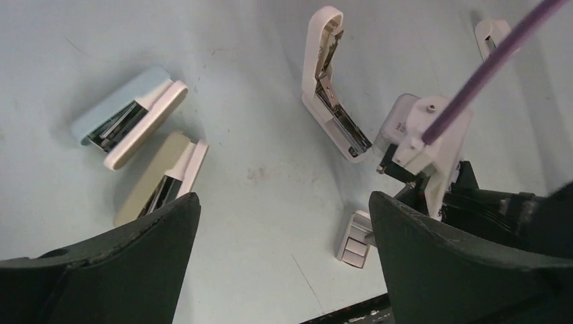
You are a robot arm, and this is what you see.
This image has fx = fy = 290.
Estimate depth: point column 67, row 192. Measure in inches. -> 10.3 in
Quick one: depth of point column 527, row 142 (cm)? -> 44.4 cm
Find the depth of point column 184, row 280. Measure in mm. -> 282 mm
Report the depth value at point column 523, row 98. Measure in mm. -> 454 mm
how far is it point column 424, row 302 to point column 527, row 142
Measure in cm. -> 48.9 cm
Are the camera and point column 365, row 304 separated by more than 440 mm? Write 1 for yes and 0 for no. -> 0
